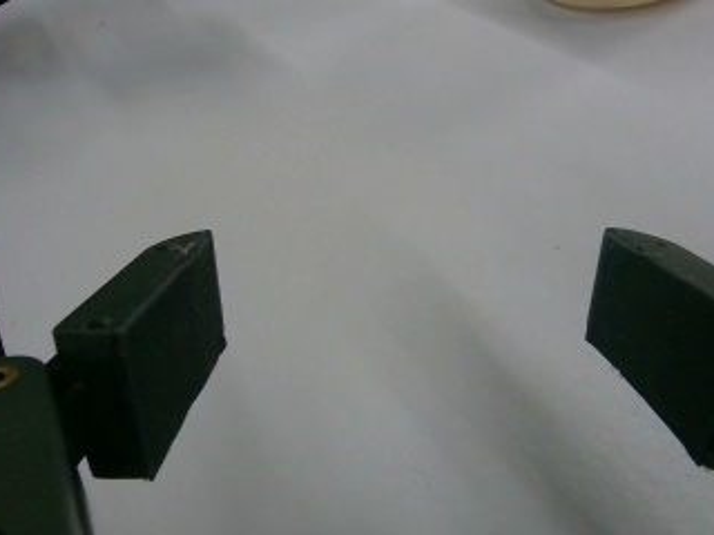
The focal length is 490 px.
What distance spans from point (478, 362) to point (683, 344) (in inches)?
2.92

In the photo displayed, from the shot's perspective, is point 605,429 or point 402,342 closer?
point 605,429

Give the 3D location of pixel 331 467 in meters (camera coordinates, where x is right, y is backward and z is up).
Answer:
(-0.007, -0.142, -0.059)

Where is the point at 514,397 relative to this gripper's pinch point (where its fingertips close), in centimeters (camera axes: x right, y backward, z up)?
(3.3, -2.6, -2.9)

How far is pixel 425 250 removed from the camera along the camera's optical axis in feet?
0.58

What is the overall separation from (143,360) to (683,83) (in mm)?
215

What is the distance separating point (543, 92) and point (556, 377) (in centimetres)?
12.9

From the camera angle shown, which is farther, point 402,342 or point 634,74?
point 634,74

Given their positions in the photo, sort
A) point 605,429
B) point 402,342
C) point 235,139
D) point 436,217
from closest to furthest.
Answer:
point 605,429 < point 402,342 < point 436,217 < point 235,139

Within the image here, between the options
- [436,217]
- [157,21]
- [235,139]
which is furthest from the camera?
[157,21]

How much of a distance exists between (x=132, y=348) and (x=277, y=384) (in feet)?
0.31

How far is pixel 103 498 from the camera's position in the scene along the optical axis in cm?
15.8

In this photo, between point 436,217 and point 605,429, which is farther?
point 436,217

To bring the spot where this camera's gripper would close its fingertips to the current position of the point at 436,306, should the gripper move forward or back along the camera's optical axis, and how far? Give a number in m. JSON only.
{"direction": "forward", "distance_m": 0.050}

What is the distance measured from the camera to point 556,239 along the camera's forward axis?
0.536ft

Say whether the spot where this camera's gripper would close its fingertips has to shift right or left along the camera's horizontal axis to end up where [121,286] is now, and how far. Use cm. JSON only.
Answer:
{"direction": "left", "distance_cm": 5.2}

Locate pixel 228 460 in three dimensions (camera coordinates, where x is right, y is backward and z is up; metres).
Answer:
(-0.040, -0.152, -0.061)

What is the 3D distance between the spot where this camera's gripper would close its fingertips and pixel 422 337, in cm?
4.8

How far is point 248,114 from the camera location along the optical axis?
256 millimetres

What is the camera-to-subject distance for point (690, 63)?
192mm

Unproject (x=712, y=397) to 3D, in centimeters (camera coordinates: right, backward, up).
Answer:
(5.4, -7.1, -2.0)

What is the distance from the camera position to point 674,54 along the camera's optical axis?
0.20 meters

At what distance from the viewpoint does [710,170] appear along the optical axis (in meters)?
0.16

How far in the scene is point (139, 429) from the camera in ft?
0.24

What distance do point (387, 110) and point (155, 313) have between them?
17.6 centimetres

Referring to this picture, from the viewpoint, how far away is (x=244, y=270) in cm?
19.6

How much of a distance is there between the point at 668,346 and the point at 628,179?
0.11 m
